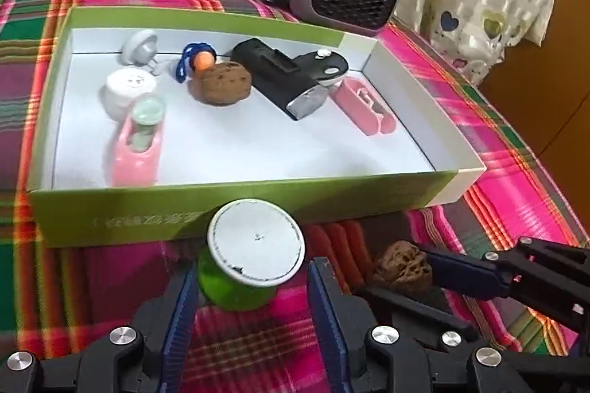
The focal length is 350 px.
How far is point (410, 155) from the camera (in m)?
0.232
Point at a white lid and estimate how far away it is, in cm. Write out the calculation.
Position in the image: (256, 244)
Opposite edges: (212, 220), (301, 265)
Size in the image = sqrt((301 - 212)**2 + (265 - 220)**2) = 100 px
True size ~ 3.4 cm
Distance from the camera = focal length * true size / size in the image = 350 * 3.4 / 100 = 11.9 cm
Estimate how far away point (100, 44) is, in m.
0.204
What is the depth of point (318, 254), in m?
0.158
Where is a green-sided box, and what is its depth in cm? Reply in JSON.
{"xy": [74, 208], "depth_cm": 10.7}
